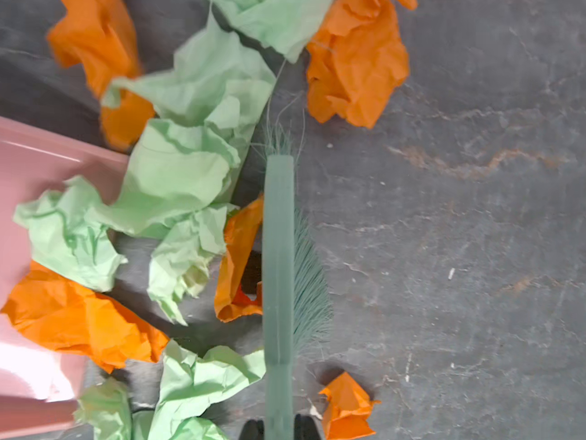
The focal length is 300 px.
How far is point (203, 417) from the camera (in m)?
0.206
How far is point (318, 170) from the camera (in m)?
0.194
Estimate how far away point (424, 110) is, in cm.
20.8
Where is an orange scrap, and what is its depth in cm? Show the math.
Pixel: (357, 69)
Opposite edges: (308, 48), (408, 60)
Span in pixels = √((408 - 308)² + (60 - 48)²) = 101 px
True span ≈ 5.6 cm
Distance from the camera = focal length · true span / span in pixels = 300 · 5.6 / 101 = 16.6 cm
